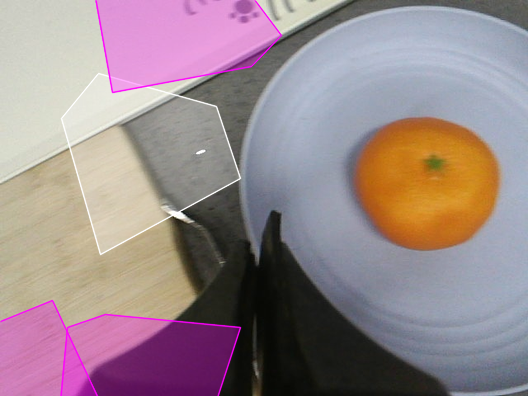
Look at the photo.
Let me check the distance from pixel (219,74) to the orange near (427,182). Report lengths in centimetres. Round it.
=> 16
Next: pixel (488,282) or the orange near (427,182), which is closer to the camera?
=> orange near (427,182)
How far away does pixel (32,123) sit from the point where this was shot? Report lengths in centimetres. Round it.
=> 29
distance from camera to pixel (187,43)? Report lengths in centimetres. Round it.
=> 29
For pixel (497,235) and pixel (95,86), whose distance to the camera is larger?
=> pixel (95,86)
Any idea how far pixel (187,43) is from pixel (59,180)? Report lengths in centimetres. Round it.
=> 13
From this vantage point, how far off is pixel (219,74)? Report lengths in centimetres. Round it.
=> 29
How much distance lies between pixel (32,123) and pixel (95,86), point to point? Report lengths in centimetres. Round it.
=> 5
